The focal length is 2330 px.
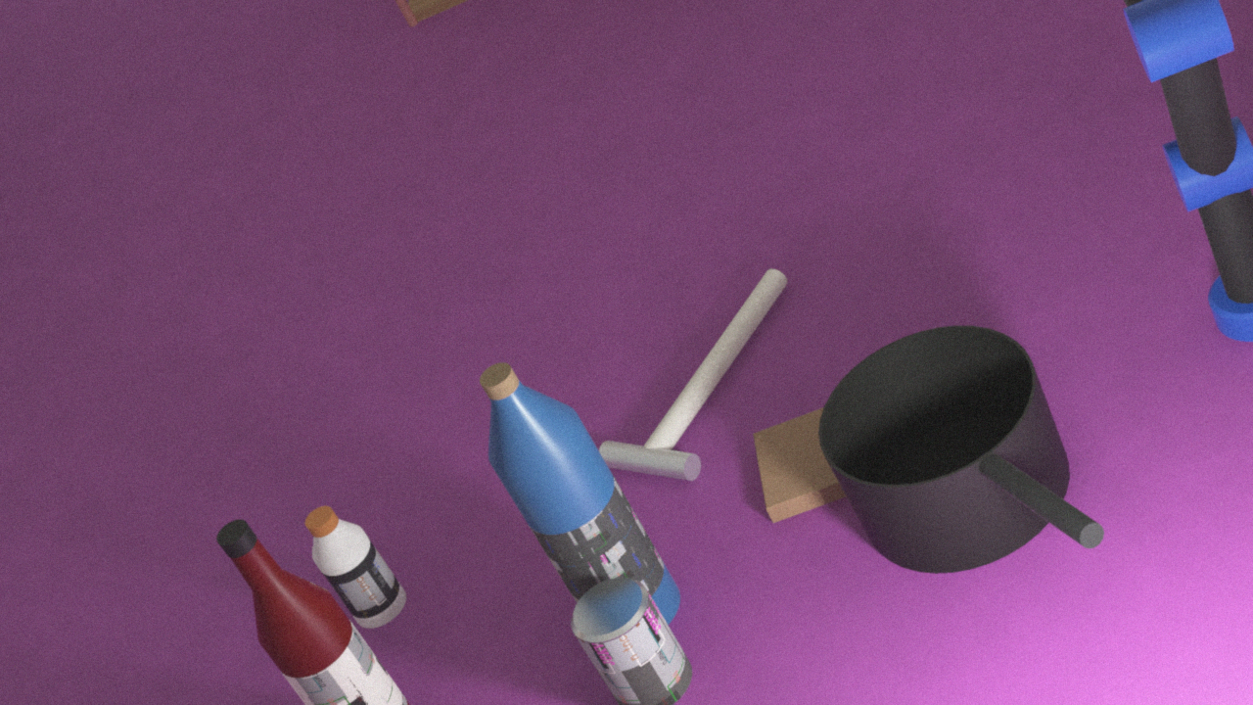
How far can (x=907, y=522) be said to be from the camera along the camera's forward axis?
201.6 cm

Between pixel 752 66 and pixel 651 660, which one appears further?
pixel 752 66

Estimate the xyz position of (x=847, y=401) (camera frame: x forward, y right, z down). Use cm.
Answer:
(212.5, 20.2, 4.5)

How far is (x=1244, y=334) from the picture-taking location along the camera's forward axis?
210.1 cm

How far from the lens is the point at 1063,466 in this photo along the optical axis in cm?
206.1

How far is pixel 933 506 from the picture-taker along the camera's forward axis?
78.47 inches

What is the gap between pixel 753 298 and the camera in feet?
7.935

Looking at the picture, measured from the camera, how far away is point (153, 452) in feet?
8.902

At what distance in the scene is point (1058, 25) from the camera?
2.605 m

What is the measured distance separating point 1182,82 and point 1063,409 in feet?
1.266

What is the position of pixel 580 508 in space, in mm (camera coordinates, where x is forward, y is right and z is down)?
(2043, -41, 137)

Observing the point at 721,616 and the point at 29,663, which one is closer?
the point at 721,616

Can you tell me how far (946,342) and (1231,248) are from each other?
0.266 m

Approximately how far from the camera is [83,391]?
288.0 centimetres

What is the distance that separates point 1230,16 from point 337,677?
1.187 meters

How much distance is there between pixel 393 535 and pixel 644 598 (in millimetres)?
470

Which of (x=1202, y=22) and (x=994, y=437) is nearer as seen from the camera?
(x=1202, y=22)
